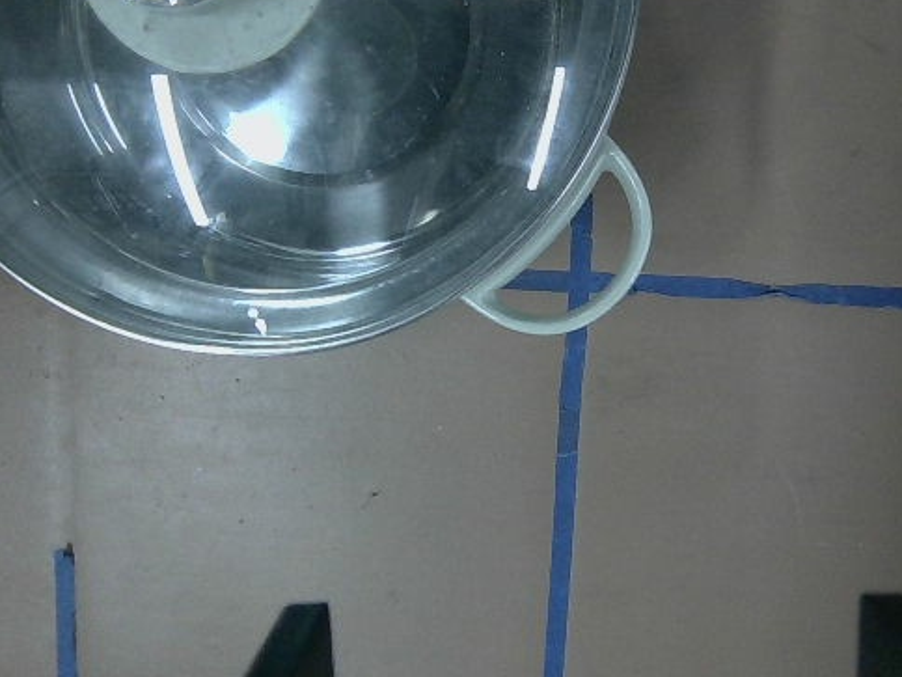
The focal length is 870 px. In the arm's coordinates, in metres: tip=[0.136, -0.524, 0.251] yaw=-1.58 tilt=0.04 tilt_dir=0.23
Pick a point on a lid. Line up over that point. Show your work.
Lid: at (254, 103)
Going straight down, the gripper lands at: (558, 387)
Error right in the picture ≈ -0.125 m
Error up in the picture ≈ 0.131 m
Picture right, in the arm's axes = (cos(yaw), sin(yaw)) = (cos(-1.58), sin(-1.58)) = (-0.009, -1.000)
Picture up, in the arm's axes = (-sin(yaw), cos(yaw)) = (1.000, -0.009)
Move = error right · picture right + error up · picture up = -0.125 · (-0.009, -1.000) + 0.131 · (1.000, -0.009) = (0.132, 0.124) m
Target = tip + move = (0.136, -0.524) + (0.132, 0.124) = (0.268, -0.400) m
Length of the move = √(0.132² + 0.124²) = 0.181 m
Lined up before the move (within 0.02 m)? 0.181 ≥ 0.02, so no
